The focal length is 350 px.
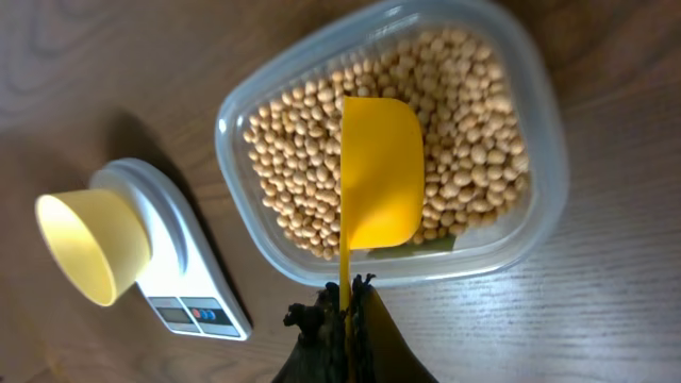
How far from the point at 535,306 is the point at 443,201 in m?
0.112

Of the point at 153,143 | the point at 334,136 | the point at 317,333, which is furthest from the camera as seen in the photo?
the point at 153,143

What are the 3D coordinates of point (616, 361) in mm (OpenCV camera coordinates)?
(164, 101, 201)

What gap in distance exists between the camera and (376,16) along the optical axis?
13.5 cm

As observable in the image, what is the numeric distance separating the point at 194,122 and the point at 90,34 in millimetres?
149

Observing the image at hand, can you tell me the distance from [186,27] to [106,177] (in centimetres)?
17.1

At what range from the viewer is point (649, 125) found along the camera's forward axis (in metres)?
0.157

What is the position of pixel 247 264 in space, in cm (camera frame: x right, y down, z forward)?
(-8.9, 7.4, 34.0)

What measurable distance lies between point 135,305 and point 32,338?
24.64 inches

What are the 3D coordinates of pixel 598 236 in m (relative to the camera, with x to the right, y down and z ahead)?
(0.140, 0.025, 0.183)

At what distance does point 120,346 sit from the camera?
0.602 meters

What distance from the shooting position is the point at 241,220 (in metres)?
0.321

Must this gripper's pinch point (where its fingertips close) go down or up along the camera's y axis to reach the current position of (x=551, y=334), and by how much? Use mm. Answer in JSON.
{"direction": "down", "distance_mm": 56}

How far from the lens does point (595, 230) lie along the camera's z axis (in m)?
0.183

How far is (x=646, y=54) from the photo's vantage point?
14.9cm

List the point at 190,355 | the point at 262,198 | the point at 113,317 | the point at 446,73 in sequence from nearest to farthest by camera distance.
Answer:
the point at 446,73 < the point at 262,198 < the point at 190,355 < the point at 113,317

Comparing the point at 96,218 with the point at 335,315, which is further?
the point at 96,218

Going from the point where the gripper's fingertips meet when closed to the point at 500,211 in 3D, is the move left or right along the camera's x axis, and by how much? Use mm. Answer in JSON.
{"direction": "right", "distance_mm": 73}

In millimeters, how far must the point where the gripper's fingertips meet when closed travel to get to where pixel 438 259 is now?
79

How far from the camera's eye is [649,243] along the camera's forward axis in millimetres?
173

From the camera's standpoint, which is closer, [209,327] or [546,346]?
[546,346]

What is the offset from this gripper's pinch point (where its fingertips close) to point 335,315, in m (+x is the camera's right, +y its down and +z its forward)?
(0.000, -0.007, -0.020)

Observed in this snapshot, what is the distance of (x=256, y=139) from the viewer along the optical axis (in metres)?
0.196

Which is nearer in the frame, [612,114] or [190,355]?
[612,114]

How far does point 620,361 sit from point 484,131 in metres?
0.170

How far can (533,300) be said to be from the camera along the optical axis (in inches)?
8.37

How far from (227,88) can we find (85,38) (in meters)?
0.189
